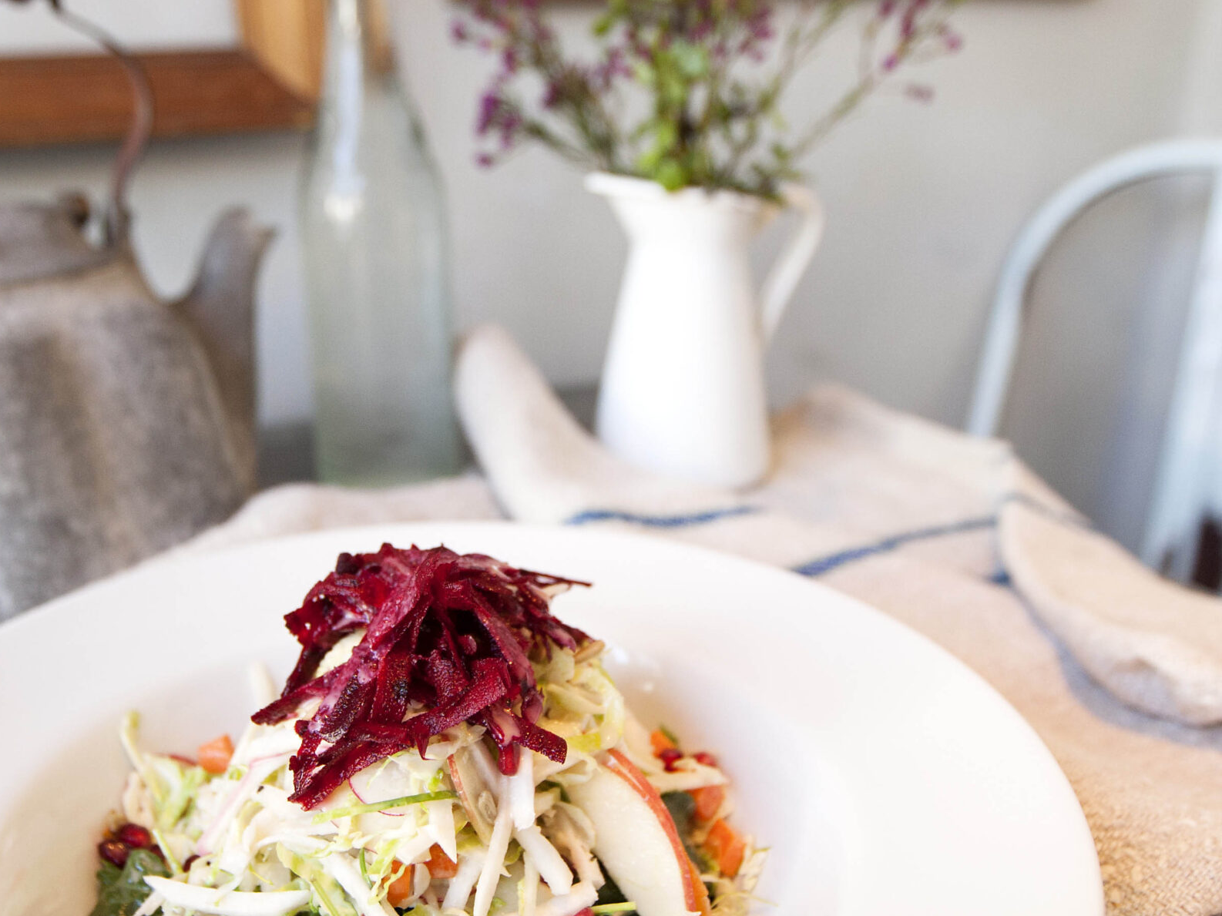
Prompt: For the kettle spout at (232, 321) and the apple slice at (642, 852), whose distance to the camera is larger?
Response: the kettle spout

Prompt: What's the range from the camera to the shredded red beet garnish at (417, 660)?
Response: 26.1 cm

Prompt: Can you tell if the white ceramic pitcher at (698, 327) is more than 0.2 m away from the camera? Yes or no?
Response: yes

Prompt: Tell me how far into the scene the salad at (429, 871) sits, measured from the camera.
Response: 26.5 cm

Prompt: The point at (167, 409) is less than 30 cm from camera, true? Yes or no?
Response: no

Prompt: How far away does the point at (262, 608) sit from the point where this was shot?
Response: 34.6 cm

